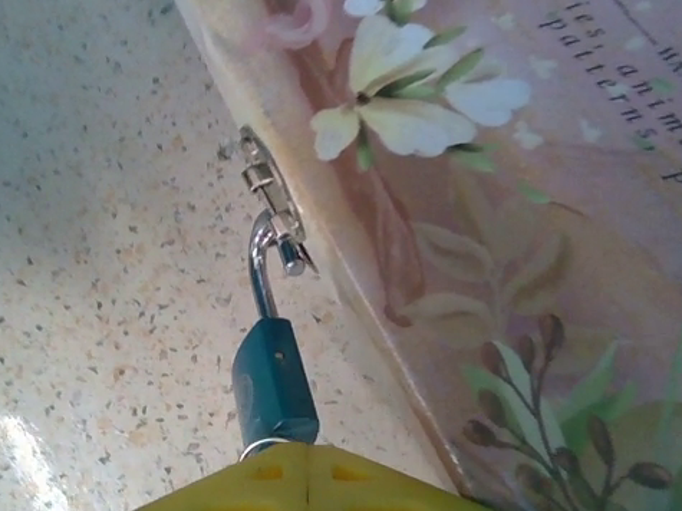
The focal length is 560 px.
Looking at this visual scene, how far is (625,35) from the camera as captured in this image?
0.283ft

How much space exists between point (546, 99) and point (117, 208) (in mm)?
145

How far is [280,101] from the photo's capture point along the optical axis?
89 millimetres

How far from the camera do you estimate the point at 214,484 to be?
75 mm

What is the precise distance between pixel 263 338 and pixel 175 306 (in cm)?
7.8

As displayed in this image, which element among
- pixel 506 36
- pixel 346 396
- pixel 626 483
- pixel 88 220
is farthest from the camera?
pixel 88 220

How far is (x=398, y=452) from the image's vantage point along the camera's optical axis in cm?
15.4

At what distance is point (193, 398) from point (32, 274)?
0.071 m

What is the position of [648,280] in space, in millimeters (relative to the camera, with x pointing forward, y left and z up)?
(74, -39, -3)

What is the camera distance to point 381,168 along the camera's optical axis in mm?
82

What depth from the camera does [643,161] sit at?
7.8cm

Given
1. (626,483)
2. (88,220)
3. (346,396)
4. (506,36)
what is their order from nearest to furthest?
(626,483)
(506,36)
(346,396)
(88,220)

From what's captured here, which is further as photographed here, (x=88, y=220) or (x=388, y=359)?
(x=88, y=220)

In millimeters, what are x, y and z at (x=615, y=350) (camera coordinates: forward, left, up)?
(72, -34, -12)

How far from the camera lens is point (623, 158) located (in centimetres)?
7.8

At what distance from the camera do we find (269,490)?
73 mm

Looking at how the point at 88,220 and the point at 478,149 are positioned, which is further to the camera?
the point at 88,220

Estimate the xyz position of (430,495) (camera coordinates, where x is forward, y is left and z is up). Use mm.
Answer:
(73, -11, -31)

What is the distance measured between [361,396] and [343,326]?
21 millimetres

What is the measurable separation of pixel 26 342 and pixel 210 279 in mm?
64

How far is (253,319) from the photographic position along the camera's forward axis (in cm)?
16.8

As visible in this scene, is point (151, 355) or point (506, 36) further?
point (151, 355)
